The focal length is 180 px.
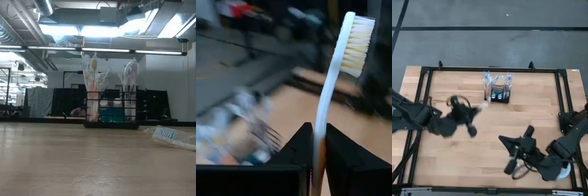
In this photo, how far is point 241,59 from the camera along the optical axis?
10.475 feet

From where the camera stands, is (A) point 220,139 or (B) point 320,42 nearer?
(A) point 220,139

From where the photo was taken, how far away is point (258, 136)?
0.427 m

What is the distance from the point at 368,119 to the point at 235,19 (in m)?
2.392

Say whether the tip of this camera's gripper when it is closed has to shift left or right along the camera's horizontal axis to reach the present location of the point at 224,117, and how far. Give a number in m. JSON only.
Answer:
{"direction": "left", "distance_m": 0.160}

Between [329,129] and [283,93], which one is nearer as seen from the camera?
[329,129]

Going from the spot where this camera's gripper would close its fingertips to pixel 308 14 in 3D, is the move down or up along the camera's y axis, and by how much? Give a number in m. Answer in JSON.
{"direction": "up", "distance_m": 1.061}

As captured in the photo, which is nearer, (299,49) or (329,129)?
(329,129)

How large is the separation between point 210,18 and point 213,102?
11.514 ft

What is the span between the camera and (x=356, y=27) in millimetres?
84

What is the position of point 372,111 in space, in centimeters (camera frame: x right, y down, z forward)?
(28.7, 4.9, 63.1)

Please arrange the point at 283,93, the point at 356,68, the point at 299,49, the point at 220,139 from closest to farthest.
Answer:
the point at 356,68 → the point at 220,139 → the point at 283,93 → the point at 299,49

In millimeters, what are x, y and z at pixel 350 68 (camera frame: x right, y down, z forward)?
(27, -14, 85)

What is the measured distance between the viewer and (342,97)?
707mm

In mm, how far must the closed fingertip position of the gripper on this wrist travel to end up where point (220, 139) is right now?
295

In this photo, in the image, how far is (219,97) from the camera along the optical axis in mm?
2241

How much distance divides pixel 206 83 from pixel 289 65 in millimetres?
1277

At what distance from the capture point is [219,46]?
3711 mm

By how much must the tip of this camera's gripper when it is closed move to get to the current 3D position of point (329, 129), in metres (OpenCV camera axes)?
(0.005, -0.003, -0.016)

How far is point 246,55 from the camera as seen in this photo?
3336 millimetres

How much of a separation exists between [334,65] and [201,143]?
1.084 ft

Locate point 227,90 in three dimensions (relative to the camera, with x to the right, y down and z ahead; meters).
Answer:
(-0.878, -0.104, 2.369)

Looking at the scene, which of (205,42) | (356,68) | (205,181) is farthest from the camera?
(205,42)

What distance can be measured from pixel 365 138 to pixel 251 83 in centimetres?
214.2

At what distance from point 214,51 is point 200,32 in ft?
4.823

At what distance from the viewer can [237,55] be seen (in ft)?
10.937

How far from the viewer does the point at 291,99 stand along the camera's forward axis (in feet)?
2.352
